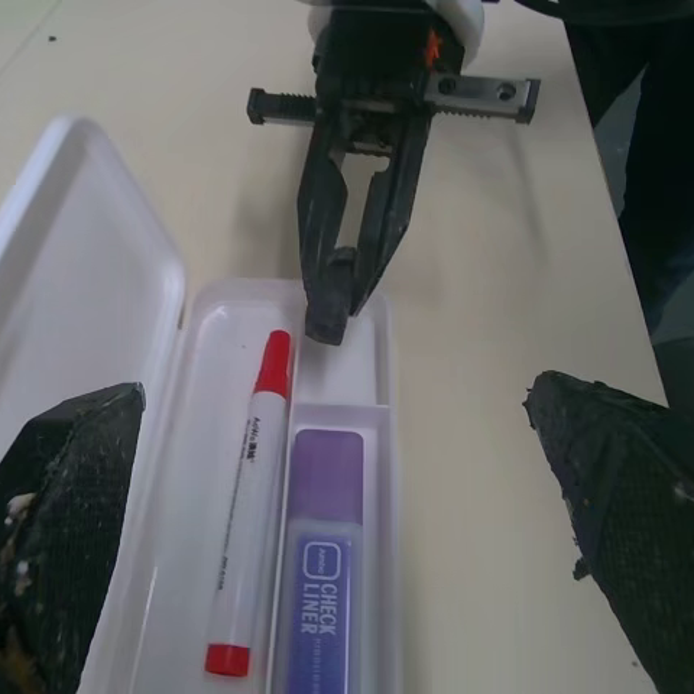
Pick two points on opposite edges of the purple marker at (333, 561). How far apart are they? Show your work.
Physical size ≈ 2.4 cm
Opposite edges: (285, 561), (360, 562)
Apparent size = sqrt((360 - 285)^2 + (562 - 561)^2) = 75 px
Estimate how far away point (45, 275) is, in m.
0.17
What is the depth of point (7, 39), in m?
0.45
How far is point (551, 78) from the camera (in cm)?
36.6
